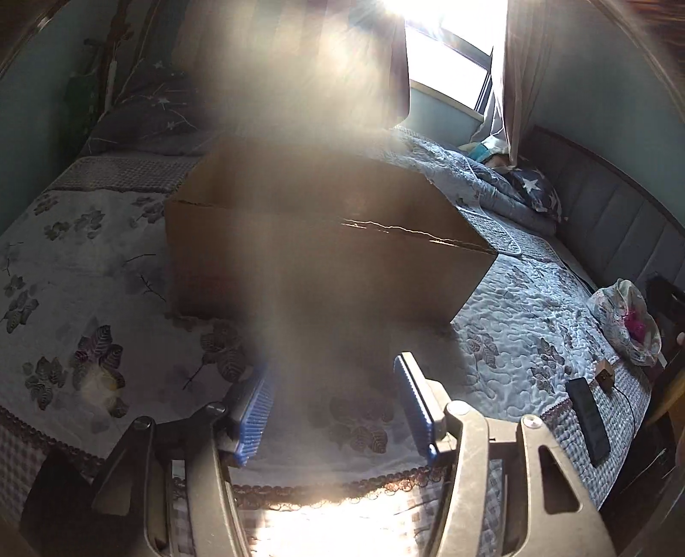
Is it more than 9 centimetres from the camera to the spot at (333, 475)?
Yes.

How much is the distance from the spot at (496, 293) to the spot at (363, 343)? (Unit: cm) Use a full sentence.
The actual distance between the spot at (496, 293) and the spot at (363, 343) is close to 32.1 centimetres.

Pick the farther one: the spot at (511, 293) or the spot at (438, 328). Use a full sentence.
Given the spot at (511, 293) and the spot at (438, 328), the farther one from the lens is the spot at (511, 293).

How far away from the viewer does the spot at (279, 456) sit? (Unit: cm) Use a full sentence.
The estimated depth of the spot at (279, 456) from the camera is 16.6 centimetres.

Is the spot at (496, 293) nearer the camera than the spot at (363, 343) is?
No.

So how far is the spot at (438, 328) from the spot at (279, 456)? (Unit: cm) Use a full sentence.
The estimated distance from the spot at (279, 456) to the spot at (438, 328) is 24.1 centimetres.

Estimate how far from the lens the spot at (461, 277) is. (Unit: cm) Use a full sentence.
Seen from the camera, the spot at (461, 277) lies at a depth of 26.7 centimetres.

